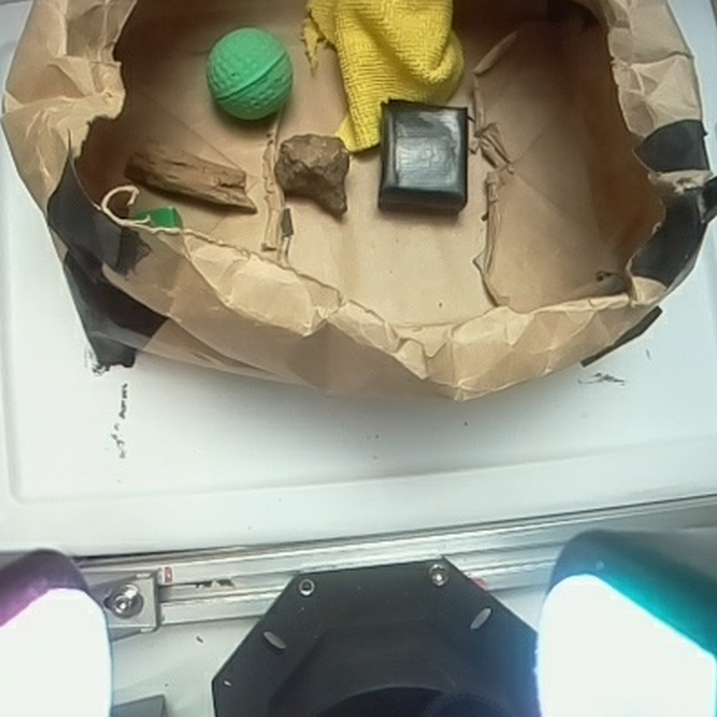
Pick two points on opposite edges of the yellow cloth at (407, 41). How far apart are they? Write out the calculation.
Actual size ~ 8.3 cm
Edges: (307, 9), (463, 59)
Size in pixels = sqrt((463 - 307)**2 + (59 - 9)**2) = 164 px
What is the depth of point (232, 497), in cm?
28.9
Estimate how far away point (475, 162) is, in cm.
29.7
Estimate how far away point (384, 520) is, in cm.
28.7
